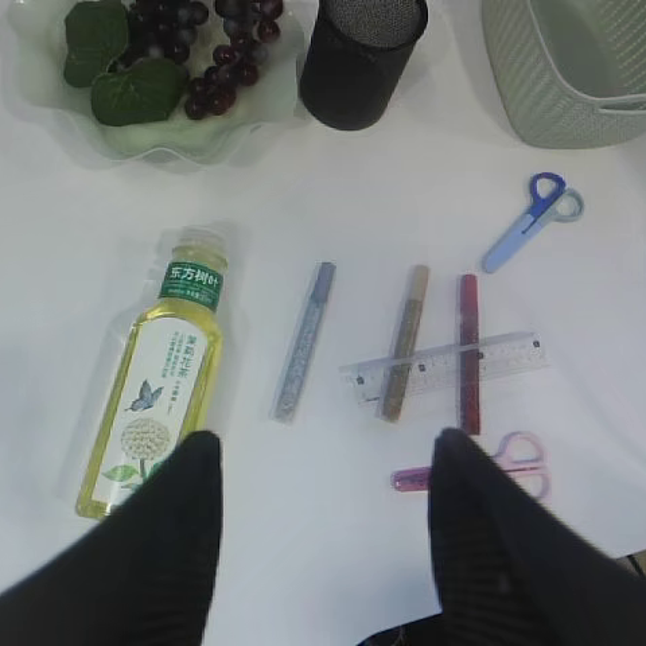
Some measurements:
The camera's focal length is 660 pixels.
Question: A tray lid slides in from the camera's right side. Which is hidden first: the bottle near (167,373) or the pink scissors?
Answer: The pink scissors

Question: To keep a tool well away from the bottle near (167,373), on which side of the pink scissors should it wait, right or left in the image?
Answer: Right

